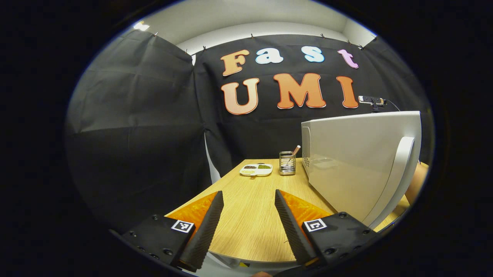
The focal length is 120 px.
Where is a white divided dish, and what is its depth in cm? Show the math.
Location: (256, 169)
Edges: (240, 169), (272, 169)
Size in pixels = 272 − 240 = 32 px
Physical size ≈ 17.0 cm
Distance from the camera = focal length × physical size ÷ size in pixels = 120 × 17.0 ÷ 32 = 63.8 cm
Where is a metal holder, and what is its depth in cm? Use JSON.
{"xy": [287, 162], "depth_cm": 56.6}
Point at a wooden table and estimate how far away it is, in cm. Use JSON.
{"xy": [250, 231], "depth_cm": 20.8}
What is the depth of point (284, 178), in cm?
51.8
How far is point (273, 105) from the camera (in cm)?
83.7
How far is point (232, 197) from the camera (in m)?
0.38
